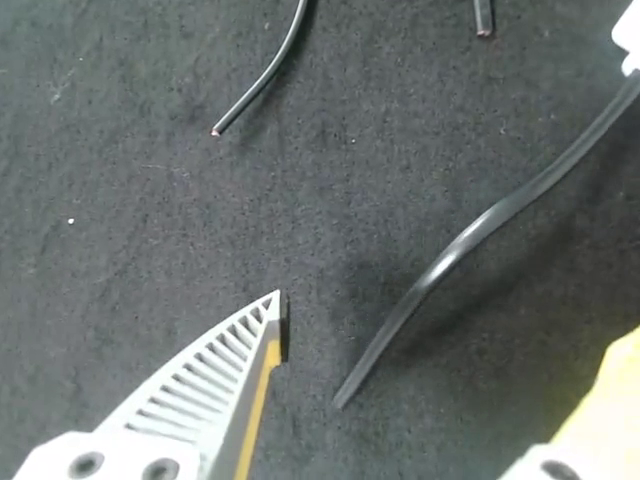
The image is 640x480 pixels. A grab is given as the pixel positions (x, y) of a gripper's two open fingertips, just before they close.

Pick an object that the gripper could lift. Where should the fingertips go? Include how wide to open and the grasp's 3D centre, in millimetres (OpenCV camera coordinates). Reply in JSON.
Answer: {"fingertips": [[203, 92], [272, 146]], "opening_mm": 34, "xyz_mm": [-25, -40, 158]}

